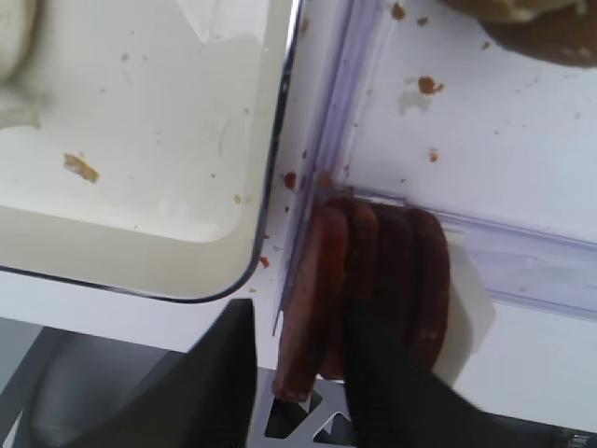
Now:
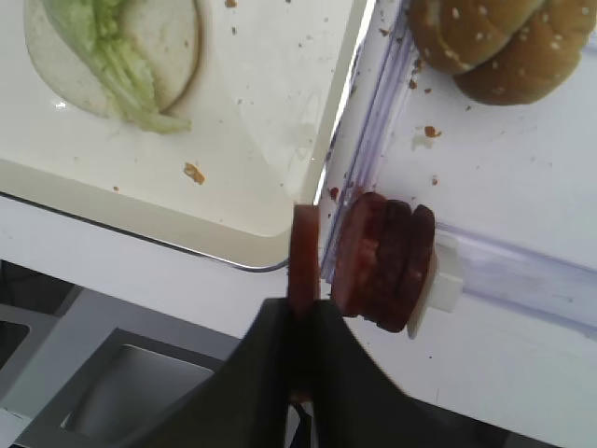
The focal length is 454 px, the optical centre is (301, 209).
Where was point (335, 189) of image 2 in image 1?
[291, 175]
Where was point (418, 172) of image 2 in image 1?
[409, 145]
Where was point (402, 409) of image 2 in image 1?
on the gripper
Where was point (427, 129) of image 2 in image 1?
[422, 82]
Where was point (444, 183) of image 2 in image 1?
[446, 158]
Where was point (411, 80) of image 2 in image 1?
[396, 5]
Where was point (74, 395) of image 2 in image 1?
[17, 397]
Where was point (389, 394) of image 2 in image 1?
on the gripper
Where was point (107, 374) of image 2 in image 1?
[59, 355]
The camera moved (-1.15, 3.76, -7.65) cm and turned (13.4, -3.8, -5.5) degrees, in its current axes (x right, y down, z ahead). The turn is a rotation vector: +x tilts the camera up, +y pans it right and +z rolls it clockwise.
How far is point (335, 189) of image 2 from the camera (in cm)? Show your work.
In image 1: (291, 175)
Lens distortion: small
Without the rotation = (291, 175) rotated by (-13.4, 3.8, 5.5) degrees = (319, 282)
Parallax in y = 282 - 189 = 93 px
Pixels from centre = 282 - 209 = 73 px
Depth = (focal length · move down - pixels from centre · move ahead) / parallax = (454 · 3.76 - 73 · (-7.65)) / 93 = (1707.04 - (-558.45)) / 93 = 2265.49 / 93 = 24.4 cm
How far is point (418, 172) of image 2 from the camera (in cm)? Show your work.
In image 1: (409, 145)
Lens distortion: small
Without the rotation = (409, 145) rotated by (-13.4, 3.8, 5.5) degrees = (442, 264)
Parallax in y = 264 - 172 = 92 px
Pixels from centre = 264 - 209 = 55 px
Depth = (focal length · move down - pixels from centre · move ahead) / parallax = (454 · 3.76 - 55 · (-7.65)) / 92 = (1707.04 - (-420.75)) / 92 = 2127.79 / 92 = 23.1 cm
